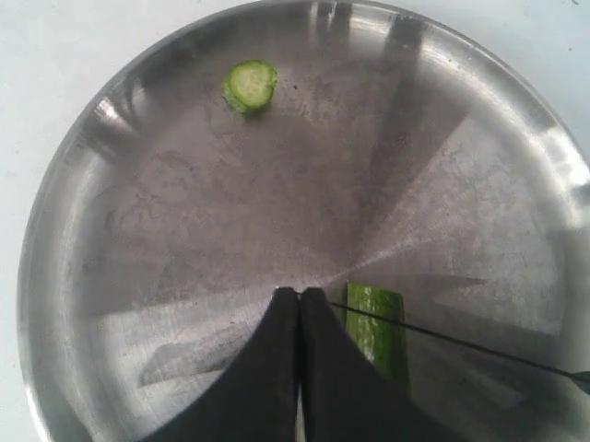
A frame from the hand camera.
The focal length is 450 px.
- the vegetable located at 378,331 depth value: 0.18 m.
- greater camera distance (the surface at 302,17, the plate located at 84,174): The surface at 302,17.
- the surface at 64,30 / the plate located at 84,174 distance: 0.07 m.
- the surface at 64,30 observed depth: 0.21 m.
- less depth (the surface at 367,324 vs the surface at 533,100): The surface at 367,324.
